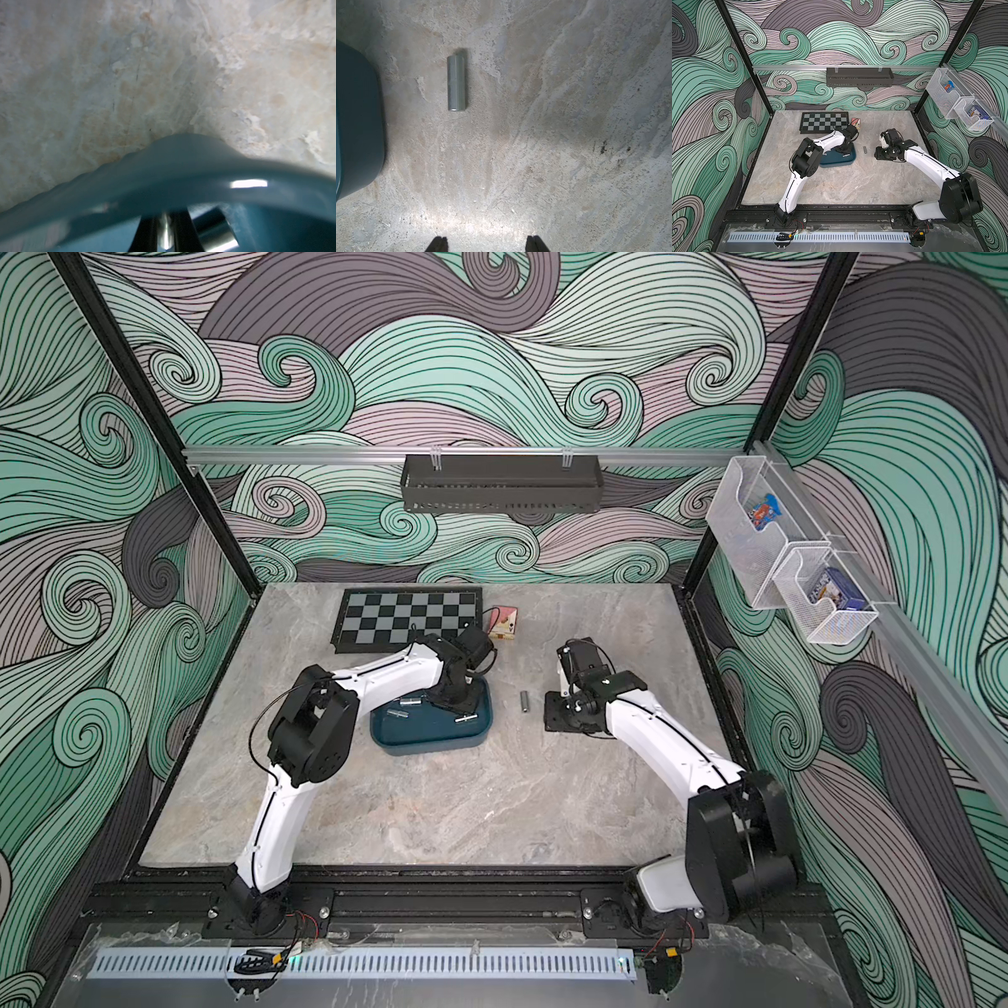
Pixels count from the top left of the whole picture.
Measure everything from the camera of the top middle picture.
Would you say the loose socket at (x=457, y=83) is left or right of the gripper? left
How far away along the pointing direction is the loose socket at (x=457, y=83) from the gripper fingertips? about 11.2 cm
